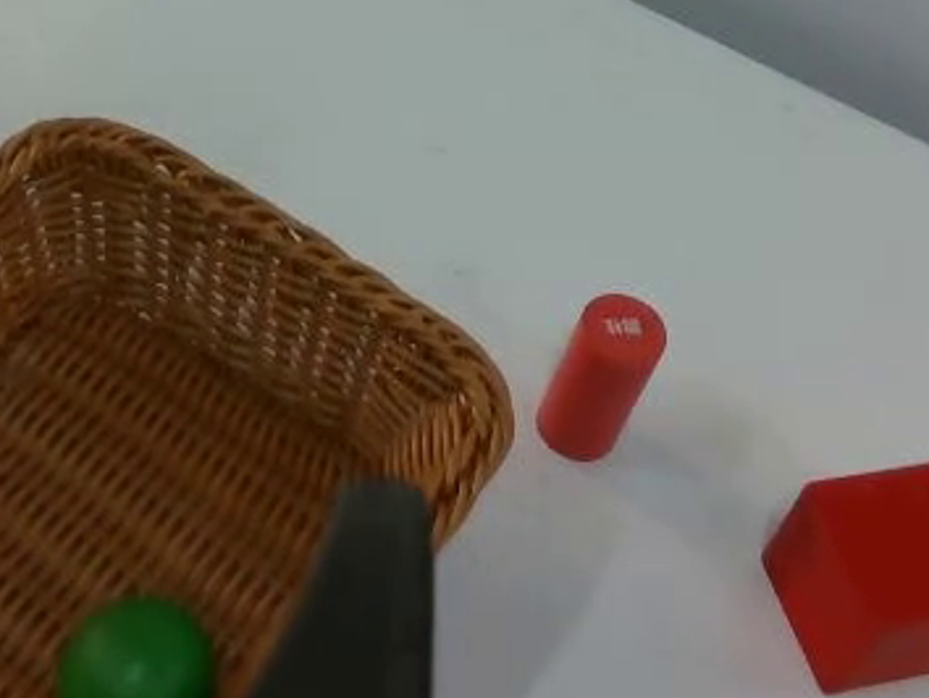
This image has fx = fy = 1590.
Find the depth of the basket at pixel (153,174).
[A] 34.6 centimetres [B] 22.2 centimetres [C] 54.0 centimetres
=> C
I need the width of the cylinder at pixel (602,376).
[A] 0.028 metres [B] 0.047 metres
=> A
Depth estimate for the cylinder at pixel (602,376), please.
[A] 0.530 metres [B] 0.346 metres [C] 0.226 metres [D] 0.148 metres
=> A
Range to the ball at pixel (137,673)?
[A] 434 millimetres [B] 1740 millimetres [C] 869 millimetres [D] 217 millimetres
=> A
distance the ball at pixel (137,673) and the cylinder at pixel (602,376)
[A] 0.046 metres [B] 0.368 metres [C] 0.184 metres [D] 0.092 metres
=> C
